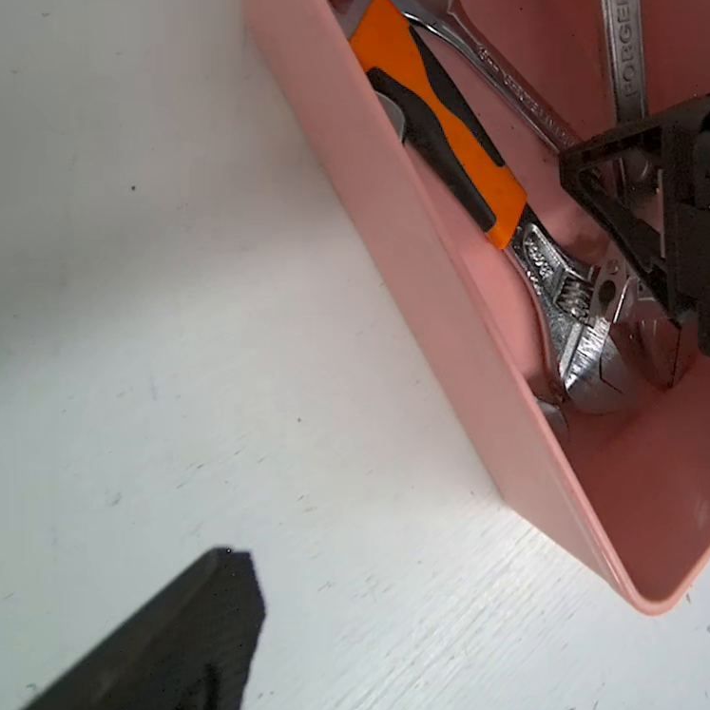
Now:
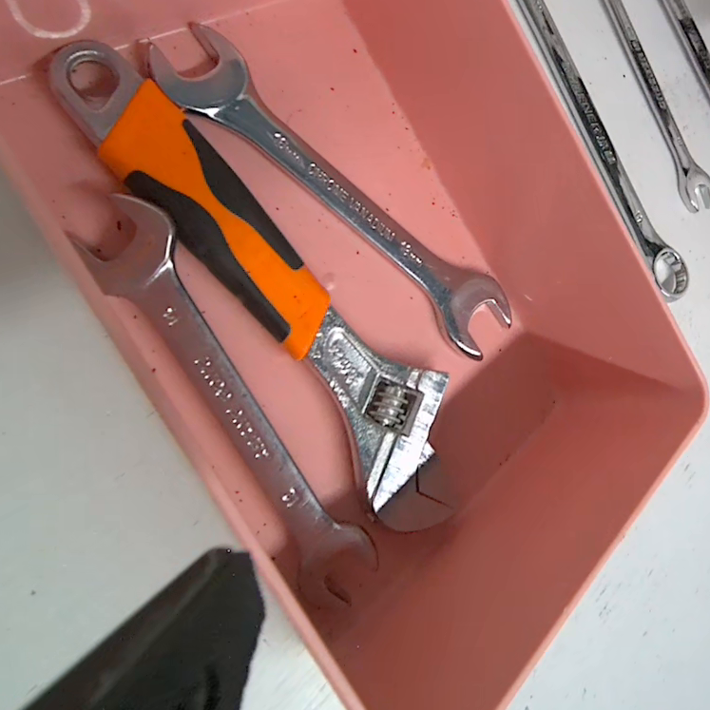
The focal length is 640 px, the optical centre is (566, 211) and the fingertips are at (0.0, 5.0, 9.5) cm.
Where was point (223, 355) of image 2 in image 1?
[444, 234]
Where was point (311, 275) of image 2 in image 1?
[511, 173]
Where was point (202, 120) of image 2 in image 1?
[422, 28]
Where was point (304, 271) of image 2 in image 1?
[505, 169]
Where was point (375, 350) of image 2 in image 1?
[563, 247]
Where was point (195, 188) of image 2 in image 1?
[420, 86]
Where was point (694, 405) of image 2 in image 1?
out of view
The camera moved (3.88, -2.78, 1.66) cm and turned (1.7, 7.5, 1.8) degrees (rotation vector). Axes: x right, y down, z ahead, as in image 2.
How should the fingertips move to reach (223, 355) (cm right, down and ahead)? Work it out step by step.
Same point in image 1: (444, 234)
Lens distortion: small
Corrected for the turn = (444, 234) rotated by (-1.7, -7.5, -1.8) degrees = (355, 260)
Disparity in x = 355 - 223 = 132 px
Pixels from centre = 355 - 566 = -211 px
Depth = (focal length · move right - pixels from centre · move ahead) / disparity = (640 · 3.88 - (-211) · 1.66) / 132 = (2483.2 - (-350.26)) / 132 = 2833.46 / 132 = 21.5 cm
Right of the camera ≈ -11.6 cm
Down from the camera ≈ 4.5 cm
From the fingertips = (right, down, depth) - fingertips = (-11.6, 4.5, 21.5) - (0.0, 5.0, 9.5) = (-11.6, -0.5, 12.0) cm
Would closing now pinch that exact spot? no
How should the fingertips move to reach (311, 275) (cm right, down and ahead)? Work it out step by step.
Same point in image 1: (511, 173)
Lens distortion: small
Corrected for the turn = (511, 173) rotated by (-1.7, -7.5, -1.8) degrees = (424, 195)
Disparity in x = 424 - 311 = 113 px
Pixels from centre = 424 - 566 = -142 px
Depth = (focal length · move right - pixels from centre · move ahead) / disparity = (640 · 3.88 - (-142) · 1.66) / 113 = (2483.2 - (-235.72)) / 113 = 2718.92 / 113 = 24.1 cm
Right of the camera ≈ -9.6 cm
Down from the camera ≈ 2.2 cm
From the fingertips = (right, down, depth) - fingertips = (-9.6, 2.2, 24.1) - (0.0, 5.0, 9.5) = (-9.6, -2.8, 14.6) cm
Would closing now pinch that exact spot? no
